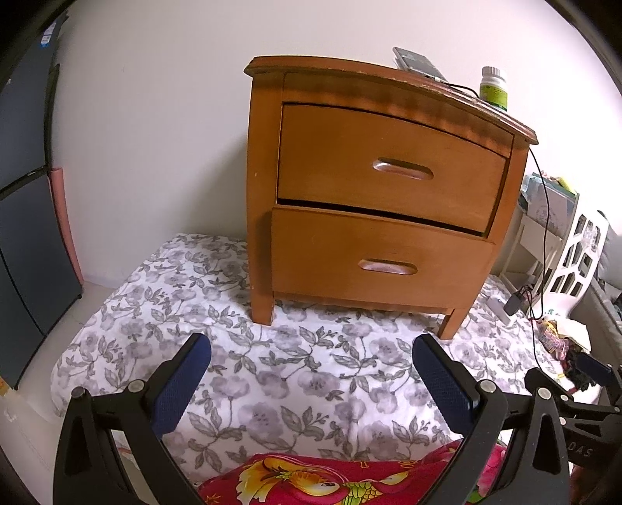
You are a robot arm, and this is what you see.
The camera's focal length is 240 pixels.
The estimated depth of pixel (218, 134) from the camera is 64.1 centimetres.
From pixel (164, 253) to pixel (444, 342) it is 85.6 centimetres.
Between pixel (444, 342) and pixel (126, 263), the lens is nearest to pixel (444, 342).
